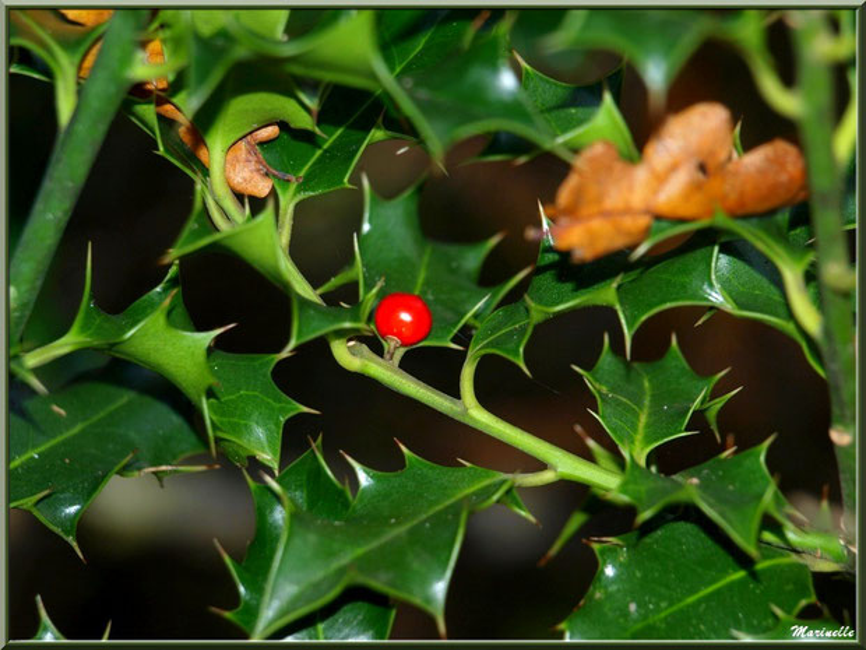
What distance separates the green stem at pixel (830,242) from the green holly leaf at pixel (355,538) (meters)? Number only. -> 0.093
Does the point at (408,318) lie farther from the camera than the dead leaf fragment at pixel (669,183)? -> Yes.
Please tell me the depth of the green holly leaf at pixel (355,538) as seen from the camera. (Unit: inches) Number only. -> 9.7
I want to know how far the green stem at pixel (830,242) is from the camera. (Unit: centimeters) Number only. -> 21.5
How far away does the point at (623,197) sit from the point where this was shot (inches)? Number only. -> 8.8
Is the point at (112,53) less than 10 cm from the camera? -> No.
